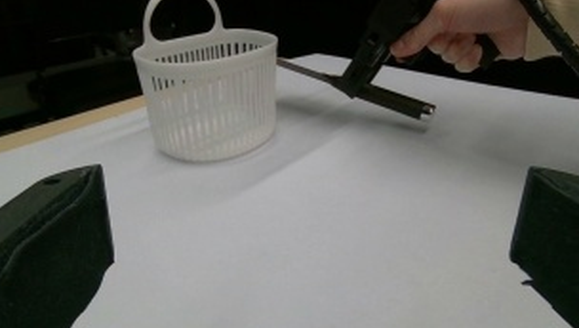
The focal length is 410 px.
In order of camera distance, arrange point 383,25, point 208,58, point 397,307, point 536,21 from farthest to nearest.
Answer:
1. point 208,58
2. point 383,25
3. point 536,21
4. point 397,307

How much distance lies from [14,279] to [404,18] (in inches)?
14.68

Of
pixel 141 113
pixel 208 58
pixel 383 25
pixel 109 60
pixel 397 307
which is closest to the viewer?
pixel 397 307

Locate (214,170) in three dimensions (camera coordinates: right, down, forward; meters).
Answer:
(-0.068, 0.006, 0.372)

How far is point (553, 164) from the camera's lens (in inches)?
15.20

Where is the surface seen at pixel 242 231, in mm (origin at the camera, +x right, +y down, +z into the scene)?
(-33, 48, 293)

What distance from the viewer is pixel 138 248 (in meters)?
0.275

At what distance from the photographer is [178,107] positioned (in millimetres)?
353

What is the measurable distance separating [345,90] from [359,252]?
0.714 feet

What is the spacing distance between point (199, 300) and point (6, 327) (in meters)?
0.185

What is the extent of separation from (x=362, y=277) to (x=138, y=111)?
1.196 ft

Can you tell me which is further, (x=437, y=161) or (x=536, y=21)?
(x=437, y=161)

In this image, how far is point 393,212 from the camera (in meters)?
0.316

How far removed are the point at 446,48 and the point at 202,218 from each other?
0.870 ft

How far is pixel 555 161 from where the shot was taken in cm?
39.1

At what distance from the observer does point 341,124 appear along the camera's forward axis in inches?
18.31

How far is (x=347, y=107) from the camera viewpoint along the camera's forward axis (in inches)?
20.27

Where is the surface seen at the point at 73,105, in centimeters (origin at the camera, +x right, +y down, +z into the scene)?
(-60.1, -16.1, 114.0)

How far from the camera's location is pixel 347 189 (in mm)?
345

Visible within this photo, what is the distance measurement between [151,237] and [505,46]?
0.325 m

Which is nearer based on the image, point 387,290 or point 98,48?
point 387,290

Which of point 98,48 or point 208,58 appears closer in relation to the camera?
point 208,58

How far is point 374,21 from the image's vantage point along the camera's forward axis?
0.385 m
